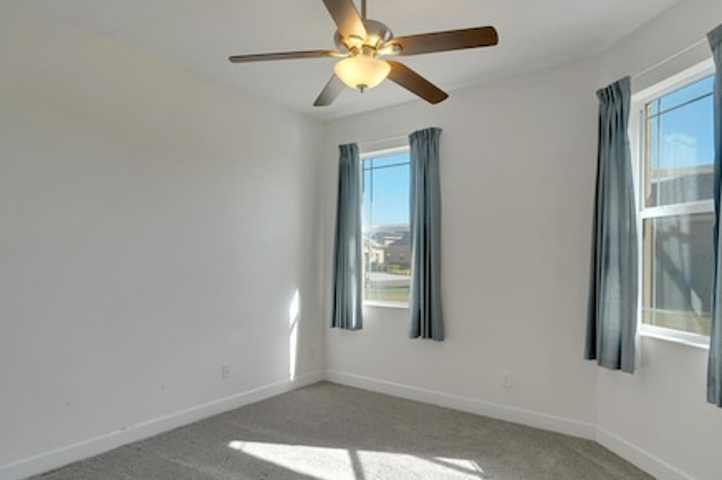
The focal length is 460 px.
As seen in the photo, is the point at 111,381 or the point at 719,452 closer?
the point at 719,452

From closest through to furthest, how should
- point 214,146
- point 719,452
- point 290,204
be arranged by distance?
point 719,452 < point 214,146 < point 290,204

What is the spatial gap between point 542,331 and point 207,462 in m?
2.56

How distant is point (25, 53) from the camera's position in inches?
109

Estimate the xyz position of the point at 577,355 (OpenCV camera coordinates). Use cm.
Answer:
(160, 86, 331)

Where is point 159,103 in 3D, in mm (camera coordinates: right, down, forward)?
(-1483, -998, 3432)

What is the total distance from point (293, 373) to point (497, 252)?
228 cm

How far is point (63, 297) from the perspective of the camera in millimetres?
2857

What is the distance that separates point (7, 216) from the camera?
264cm

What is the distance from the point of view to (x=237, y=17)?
2.83 metres

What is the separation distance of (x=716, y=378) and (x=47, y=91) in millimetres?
4018

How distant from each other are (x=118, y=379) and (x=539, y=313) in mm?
3107

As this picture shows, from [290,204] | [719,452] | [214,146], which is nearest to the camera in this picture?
[719,452]

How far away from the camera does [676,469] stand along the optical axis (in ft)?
8.22

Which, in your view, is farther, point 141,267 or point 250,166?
point 250,166

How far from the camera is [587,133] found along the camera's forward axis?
3.32 meters

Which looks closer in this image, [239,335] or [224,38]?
[224,38]

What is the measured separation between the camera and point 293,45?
10.4 feet

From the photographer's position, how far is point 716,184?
2.26 metres

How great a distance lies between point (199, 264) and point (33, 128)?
140cm

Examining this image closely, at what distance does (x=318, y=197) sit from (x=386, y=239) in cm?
85

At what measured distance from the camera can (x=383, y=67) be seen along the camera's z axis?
2.14 metres

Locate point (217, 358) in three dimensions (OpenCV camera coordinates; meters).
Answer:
(-1.20, 1.00, 3.76)
